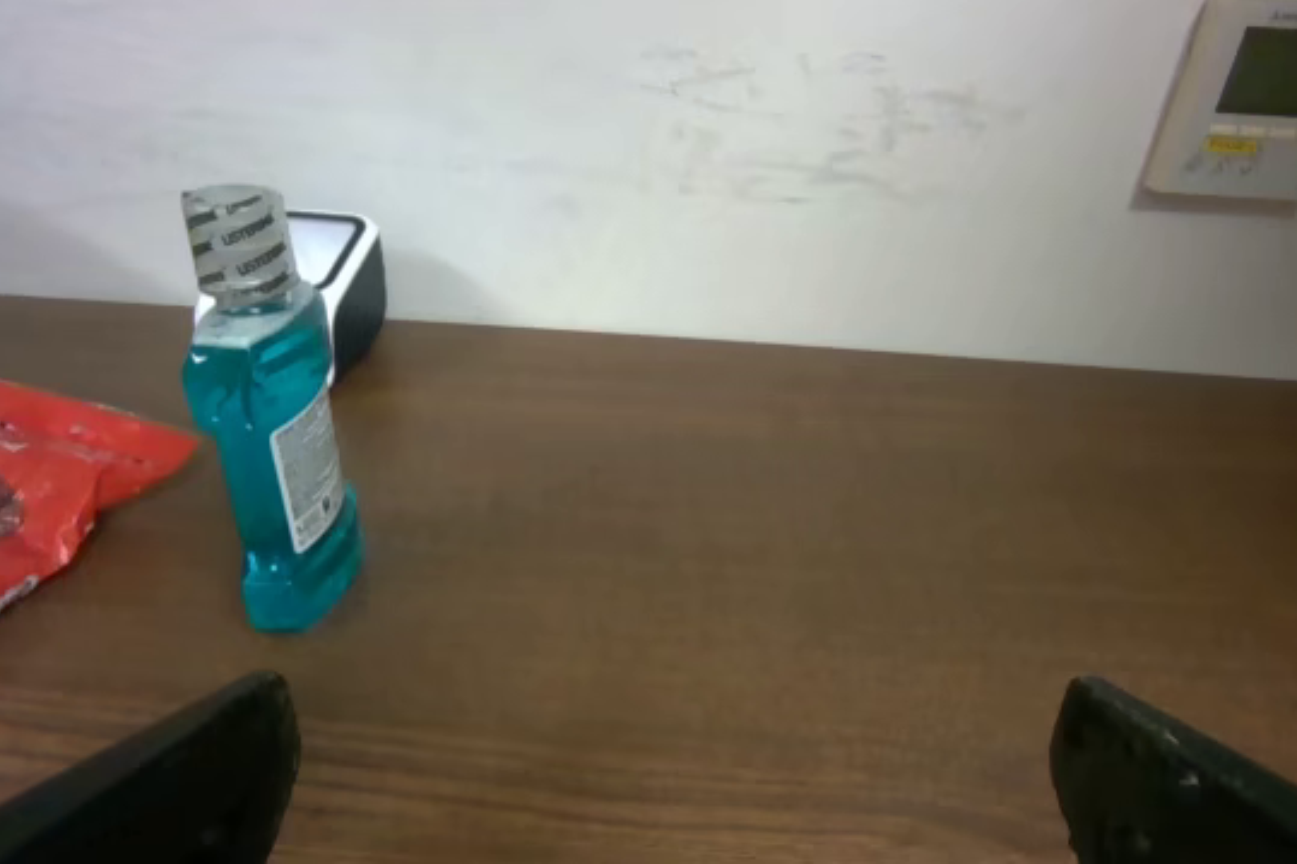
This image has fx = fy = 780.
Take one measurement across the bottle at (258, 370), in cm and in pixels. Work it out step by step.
Physical span ≈ 17.6 cm
Endpoints: (228, 186), (300, 628)
Span in the image = √((300 − 228)² + (628 − 186)²) = 448 px
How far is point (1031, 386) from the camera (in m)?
0.597
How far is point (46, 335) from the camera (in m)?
0.569
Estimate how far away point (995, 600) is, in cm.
37.6
